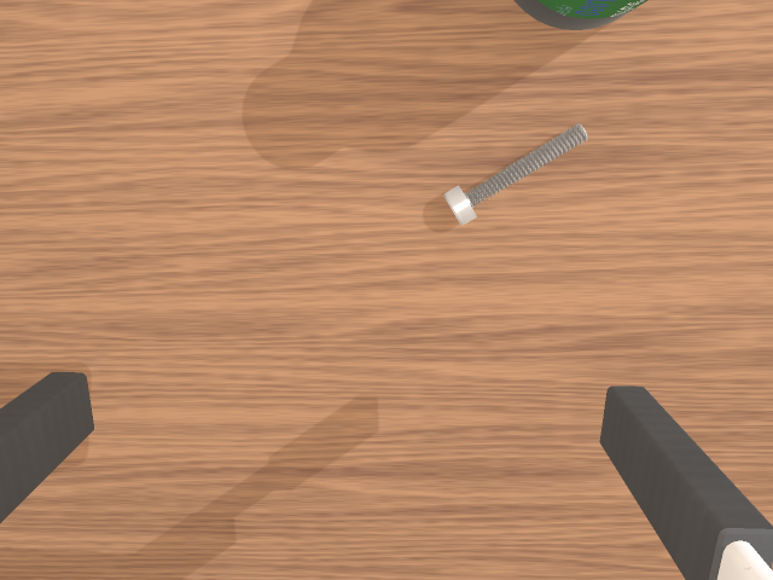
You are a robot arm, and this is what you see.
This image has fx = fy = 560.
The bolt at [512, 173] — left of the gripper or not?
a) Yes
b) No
b)
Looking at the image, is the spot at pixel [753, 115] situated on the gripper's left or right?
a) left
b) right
b)
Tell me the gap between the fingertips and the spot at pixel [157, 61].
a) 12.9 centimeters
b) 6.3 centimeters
a)
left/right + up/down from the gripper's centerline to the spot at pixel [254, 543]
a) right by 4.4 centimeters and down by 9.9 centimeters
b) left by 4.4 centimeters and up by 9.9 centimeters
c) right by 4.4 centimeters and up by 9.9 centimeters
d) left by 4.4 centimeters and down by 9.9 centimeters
d)
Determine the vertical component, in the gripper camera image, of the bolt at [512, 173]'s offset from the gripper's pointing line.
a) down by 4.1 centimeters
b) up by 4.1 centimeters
b)
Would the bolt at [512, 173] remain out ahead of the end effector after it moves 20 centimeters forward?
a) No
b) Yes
a)
